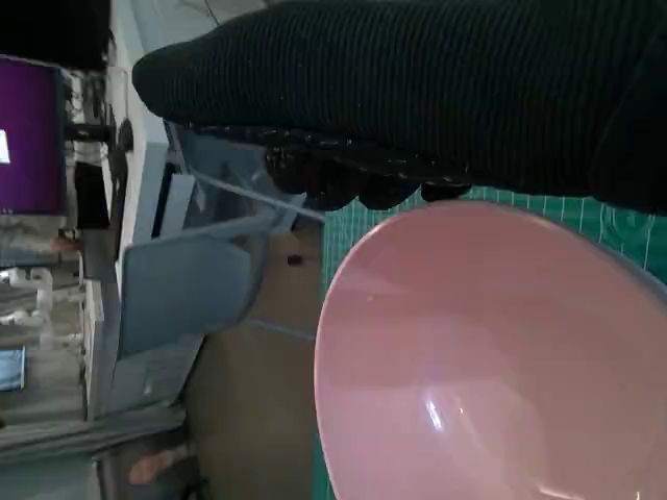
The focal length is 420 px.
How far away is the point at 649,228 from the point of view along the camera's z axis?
0.818ft

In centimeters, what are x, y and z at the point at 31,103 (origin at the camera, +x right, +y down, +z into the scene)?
(-67.9, -32.7, 94.2)

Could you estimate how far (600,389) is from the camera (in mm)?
119

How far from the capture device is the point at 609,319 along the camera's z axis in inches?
4.39

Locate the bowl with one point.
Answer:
(469, 365)

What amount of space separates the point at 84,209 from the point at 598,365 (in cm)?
169.4

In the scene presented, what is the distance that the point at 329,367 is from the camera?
168 mm

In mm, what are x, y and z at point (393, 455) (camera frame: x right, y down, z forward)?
(23, 80, 161)

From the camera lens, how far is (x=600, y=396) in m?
0.12

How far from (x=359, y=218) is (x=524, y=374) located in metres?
0.36

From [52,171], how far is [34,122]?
112 millimetres

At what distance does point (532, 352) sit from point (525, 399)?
18 mm

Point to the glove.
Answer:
(417, 94)

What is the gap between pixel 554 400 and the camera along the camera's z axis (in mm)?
133

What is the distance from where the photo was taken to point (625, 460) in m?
0.12

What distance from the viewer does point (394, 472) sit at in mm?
159
